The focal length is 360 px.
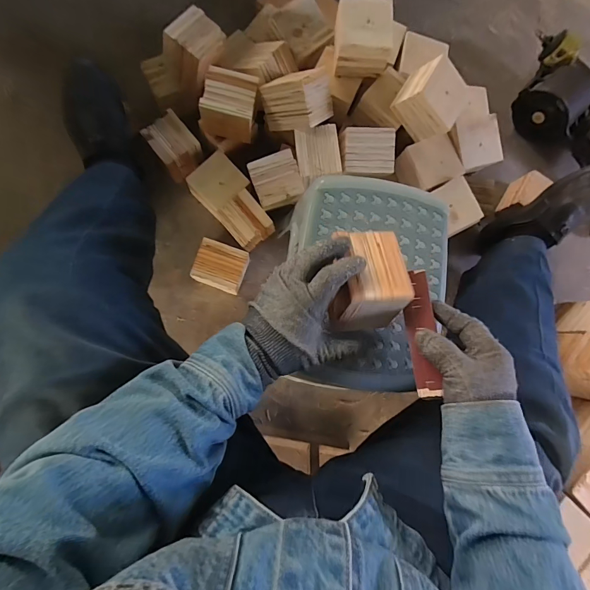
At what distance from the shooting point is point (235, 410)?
0.34 metres

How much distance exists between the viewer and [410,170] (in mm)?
732

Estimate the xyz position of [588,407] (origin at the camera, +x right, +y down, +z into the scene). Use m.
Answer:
(0.564, 0.217, 0.692)

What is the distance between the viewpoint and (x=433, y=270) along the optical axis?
53.5cm

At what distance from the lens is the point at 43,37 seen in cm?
92.5

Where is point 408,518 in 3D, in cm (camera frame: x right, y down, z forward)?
(12.3, 24.2, 39.0)

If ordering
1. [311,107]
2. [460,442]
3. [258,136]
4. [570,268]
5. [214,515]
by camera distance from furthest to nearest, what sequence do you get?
1. [570,268]
2. [258,136]
3. [311,107]
4. [460,442]
5. [214,515]

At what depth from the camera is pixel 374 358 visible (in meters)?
0.51

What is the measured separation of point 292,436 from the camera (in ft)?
2.57

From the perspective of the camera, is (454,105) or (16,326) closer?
(16,326)

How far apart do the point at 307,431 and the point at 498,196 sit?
75.9cm

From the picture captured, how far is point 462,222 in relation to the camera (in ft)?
2.32

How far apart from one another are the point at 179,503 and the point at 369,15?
788mm

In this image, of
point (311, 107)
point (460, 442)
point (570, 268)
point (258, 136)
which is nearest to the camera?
point (460, 442)

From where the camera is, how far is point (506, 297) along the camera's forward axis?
0.68 metres

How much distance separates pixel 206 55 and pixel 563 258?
3.212 feet

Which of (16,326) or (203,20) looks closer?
(16,326)

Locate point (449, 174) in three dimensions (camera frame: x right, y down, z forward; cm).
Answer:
(30.9, -24.2, 72.1)

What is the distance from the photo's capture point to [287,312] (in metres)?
0.38

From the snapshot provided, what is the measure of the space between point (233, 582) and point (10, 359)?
275 millimetres

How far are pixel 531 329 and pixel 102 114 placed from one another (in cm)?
87.8

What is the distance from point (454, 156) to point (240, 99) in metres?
0.43
